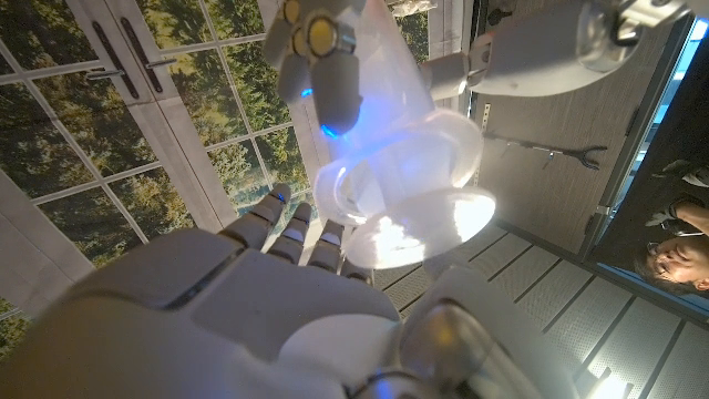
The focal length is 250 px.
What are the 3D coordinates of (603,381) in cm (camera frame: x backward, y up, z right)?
(-109.8, -70.9, 108.0)

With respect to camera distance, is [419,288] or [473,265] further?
[473,265]

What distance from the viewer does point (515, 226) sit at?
207.9 centimetres

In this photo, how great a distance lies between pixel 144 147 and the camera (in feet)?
1.84

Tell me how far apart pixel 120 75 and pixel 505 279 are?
206.6cm

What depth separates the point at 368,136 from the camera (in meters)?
0.08

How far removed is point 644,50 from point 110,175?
2163mm

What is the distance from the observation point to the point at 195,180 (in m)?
0.64

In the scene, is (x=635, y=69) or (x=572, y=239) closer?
(x=635, y=69)

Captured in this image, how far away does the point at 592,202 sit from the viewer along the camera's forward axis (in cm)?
158.2

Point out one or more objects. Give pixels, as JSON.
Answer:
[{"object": "person", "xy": [674, 264]}]

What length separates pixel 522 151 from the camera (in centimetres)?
184.7

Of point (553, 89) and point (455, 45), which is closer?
point (553, 89)

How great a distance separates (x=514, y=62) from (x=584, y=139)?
1.94 meters

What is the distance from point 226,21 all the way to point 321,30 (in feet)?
2.15

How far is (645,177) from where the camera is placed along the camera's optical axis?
1.35m

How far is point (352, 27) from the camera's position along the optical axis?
0.250 ft

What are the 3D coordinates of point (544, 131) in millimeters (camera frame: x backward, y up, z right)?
(-1681, 482, 1258)
